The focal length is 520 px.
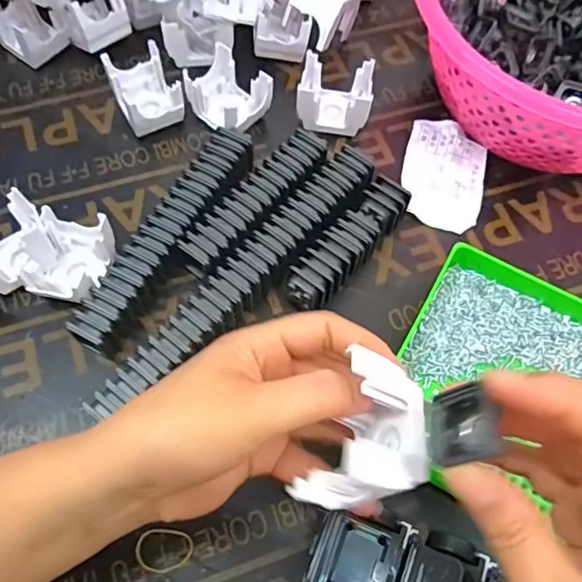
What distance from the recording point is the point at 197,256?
0.358 meters

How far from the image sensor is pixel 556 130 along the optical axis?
37.0cm

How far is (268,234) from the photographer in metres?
0.366

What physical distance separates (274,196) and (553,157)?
20.0cm

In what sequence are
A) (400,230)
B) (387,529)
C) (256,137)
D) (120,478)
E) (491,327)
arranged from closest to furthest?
(120,478) → (387,529) → (491,327) → (400,230) → (256,137)

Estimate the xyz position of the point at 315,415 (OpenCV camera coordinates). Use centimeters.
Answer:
(1.0, 5.0, 20.6)

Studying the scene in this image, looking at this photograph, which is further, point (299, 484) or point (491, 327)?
point (491, 327)

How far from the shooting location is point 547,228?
0.413 metres

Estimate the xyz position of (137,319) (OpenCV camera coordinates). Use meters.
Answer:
(-0.105, 0.021, 0.354)

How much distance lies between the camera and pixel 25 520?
0.653ft

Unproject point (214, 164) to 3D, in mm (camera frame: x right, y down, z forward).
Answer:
(-56, -90, 394)

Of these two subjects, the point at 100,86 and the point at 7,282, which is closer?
the point at 7,282

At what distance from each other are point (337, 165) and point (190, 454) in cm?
26.1

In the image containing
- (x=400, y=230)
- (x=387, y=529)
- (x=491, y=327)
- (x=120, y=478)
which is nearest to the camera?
(x=120, y=478)

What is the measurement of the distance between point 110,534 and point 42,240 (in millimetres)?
217

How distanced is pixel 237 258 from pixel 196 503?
178 mm

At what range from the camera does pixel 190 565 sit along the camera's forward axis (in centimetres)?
28.6

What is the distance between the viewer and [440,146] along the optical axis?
430mm

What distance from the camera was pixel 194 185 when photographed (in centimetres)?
38.3

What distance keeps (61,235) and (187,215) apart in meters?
0.088

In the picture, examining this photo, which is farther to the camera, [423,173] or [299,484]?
[423,173]

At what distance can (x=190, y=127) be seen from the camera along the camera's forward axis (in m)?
0.445

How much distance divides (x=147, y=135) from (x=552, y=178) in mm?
325
